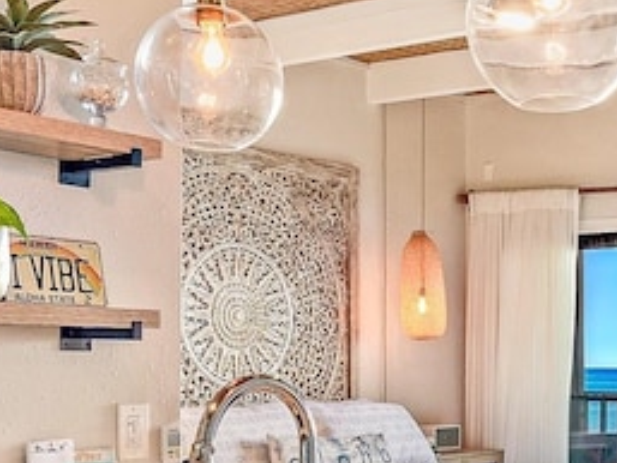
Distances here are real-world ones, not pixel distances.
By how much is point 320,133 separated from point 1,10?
444 cm

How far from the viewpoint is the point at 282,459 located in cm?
585

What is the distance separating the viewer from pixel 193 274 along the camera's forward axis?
626 cm

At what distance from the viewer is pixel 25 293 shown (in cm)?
248

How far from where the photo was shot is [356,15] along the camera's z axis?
5.89 m

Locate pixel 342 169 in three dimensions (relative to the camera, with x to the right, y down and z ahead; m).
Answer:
(0.19, -0.34, 7.07)

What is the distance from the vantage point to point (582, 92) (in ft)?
7.73

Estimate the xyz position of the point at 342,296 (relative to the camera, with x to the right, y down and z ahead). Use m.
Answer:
(0.19, 0.36, 7.06)

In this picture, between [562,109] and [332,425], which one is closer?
[562,109]

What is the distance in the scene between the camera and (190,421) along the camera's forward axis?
19.1ft

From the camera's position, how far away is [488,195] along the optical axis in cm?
765

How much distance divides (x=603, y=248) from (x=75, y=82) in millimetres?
5412

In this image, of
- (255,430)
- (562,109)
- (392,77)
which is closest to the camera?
(562,109)

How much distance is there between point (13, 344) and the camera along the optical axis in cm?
256

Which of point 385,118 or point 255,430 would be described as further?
point 385,118

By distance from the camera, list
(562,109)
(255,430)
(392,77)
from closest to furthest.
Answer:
(562,109) < (255,430) < (392,77)

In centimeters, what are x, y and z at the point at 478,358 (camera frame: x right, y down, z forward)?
(103, 77, 755)

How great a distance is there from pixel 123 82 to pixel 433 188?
5.18 meters

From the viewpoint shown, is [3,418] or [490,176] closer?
[3,418]

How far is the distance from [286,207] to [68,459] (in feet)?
13.8

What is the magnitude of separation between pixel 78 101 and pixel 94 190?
0.24m

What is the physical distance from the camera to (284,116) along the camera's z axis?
678cm

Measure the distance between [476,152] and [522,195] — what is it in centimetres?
54
